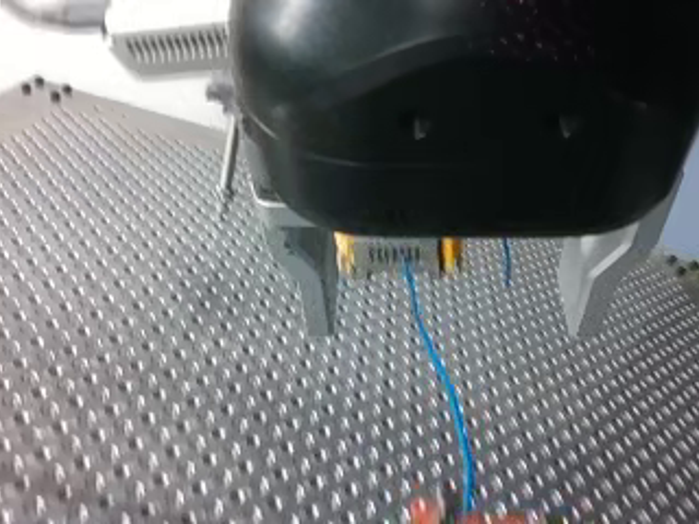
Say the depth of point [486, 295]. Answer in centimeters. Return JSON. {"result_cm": 61}
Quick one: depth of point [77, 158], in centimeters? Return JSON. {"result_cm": 63}
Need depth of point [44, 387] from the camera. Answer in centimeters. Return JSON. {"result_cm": 39}
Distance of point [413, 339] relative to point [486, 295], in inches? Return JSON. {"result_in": 5}
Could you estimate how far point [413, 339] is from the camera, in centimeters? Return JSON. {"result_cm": 52}
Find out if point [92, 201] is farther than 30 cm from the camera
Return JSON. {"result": true}
